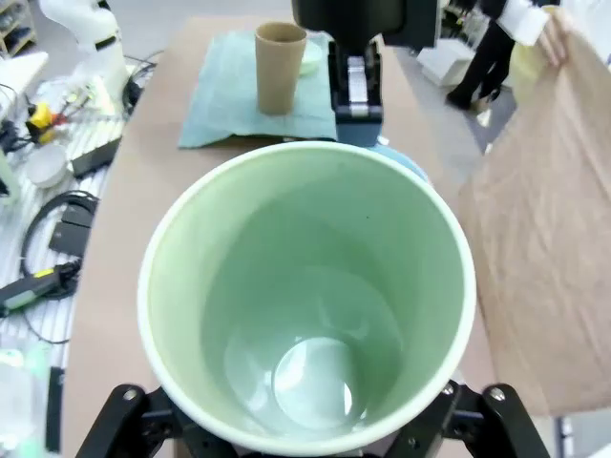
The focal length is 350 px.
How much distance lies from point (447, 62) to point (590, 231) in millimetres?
2367

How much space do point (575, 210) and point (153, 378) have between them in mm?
536

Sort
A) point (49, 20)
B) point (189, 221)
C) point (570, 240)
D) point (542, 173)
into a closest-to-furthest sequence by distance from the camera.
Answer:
point (189, 221), point (570, 240), point (542, 173), point (49, 20)

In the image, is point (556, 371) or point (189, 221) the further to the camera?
point (556, 371)

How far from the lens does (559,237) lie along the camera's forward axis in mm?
335

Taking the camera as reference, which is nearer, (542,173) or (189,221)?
(189,221)

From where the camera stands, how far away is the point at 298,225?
14.5 centimetres

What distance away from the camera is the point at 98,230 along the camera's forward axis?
1.483 ft

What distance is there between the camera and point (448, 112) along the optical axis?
2199 mm

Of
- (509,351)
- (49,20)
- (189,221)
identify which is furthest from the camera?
(49,20)

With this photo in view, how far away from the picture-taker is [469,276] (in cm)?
8.7

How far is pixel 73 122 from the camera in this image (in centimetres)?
73.6

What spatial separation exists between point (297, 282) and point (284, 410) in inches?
2.77

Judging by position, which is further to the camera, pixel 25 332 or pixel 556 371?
pixel 25 332

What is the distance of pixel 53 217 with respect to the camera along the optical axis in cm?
59.7

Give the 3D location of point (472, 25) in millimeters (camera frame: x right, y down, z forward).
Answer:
(1470, -1914, 2482)

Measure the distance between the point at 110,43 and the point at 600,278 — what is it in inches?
40.31

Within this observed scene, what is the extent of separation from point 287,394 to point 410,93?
727 mm

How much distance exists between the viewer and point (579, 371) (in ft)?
0.976

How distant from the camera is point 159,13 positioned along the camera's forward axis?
240.4 centimetres

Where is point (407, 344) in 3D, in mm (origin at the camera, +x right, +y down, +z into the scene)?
(42, 47, 141)

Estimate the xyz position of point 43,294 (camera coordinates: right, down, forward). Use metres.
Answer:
(-0.500, 0.108, 0.509)

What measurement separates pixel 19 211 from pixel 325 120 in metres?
0.707
